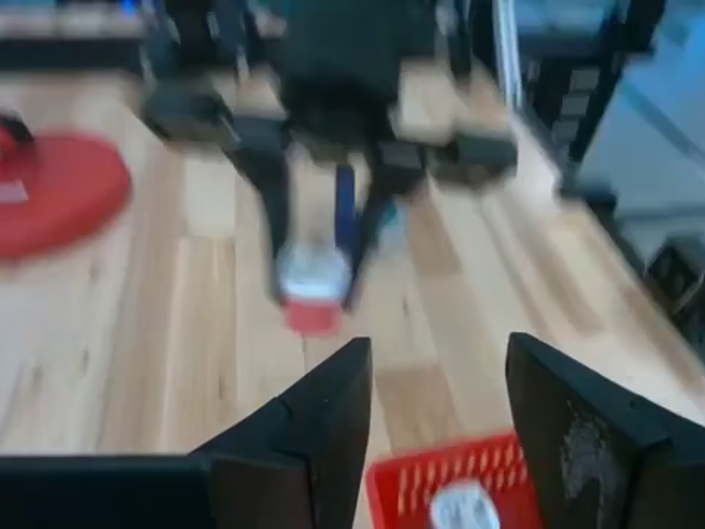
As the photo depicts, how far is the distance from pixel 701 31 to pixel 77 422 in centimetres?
417.6

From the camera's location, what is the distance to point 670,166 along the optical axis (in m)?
1.985

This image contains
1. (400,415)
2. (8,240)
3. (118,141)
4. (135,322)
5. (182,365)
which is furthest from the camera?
(118,141)

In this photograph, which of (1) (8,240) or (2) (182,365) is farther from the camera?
(1) (8,240)

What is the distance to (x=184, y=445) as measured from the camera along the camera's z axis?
28.4 centimetres

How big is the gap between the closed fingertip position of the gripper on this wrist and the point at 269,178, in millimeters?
151

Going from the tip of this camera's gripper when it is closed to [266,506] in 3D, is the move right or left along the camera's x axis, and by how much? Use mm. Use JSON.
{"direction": "left", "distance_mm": 29}

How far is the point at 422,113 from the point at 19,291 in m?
0.419

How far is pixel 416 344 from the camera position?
0.332 m

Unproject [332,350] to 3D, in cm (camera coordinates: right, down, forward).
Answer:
(-1.3, 5.9, 32.8)

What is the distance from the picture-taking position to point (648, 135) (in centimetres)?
216.4

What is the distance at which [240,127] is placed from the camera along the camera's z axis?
23.0cm

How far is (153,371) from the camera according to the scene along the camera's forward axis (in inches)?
12.54

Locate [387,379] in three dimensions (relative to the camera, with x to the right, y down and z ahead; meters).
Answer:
(0.023, 0.076, 0.313)

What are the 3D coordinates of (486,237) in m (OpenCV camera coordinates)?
(0.118, -0.024, 0.406)

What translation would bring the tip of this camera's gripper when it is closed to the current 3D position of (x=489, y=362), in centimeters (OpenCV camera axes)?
(7.4, 4.7, 21.3)

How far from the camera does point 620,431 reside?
0.059 meters

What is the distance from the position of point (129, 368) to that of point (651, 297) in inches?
15.18

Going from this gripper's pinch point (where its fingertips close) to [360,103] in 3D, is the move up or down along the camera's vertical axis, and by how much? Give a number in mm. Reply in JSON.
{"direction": "up", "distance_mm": 95}

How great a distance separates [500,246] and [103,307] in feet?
1.013

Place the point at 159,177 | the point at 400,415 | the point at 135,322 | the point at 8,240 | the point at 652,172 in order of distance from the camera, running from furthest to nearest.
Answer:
the point at 652,172, the point at 159,177, the point at 8,240, the point at 135,322, the point at 400,415

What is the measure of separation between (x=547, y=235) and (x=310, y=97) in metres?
0.274

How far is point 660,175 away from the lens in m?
1.938

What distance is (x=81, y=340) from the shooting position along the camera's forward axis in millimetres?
335

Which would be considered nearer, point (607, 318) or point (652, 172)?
point (607, 318)

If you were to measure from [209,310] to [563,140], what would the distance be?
0.638 meters

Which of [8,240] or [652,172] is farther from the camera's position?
[652,172]
